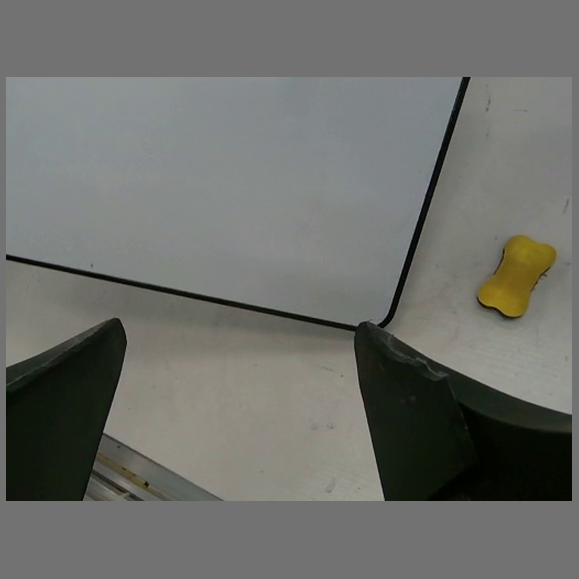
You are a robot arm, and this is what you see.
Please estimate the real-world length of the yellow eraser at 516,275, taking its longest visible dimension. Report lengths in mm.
~69 mm

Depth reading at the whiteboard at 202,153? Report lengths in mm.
~340 mm

